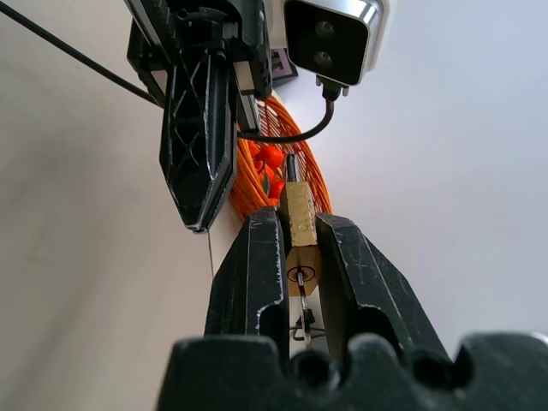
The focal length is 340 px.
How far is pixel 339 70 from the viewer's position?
166mm

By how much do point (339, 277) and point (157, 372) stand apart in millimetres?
241

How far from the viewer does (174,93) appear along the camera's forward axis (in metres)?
0.128

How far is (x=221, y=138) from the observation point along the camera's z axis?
130 mm

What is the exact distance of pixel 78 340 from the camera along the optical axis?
0.692 feet

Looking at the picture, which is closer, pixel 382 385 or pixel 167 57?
pixel 382 385

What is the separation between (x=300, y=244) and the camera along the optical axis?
8.4 centimetres

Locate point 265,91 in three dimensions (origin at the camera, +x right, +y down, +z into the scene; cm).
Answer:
(-0.4, -5.3, 16.0)

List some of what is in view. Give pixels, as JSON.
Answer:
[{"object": "key", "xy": [303, 303]}]

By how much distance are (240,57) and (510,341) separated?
13.0 centimetres

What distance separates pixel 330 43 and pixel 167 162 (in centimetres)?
9.2

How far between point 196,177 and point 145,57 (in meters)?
0.060

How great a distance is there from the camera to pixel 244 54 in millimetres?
136

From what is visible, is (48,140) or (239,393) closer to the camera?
(239,393)

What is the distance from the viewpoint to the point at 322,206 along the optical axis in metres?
0.580

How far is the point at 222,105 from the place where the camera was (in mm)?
134

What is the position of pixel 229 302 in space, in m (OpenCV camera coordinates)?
(-0.008, 0.019, 0.063)

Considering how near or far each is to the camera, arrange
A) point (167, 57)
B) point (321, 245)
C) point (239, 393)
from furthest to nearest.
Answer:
point (167, 57) → point (321, 245) → point (239, 393)
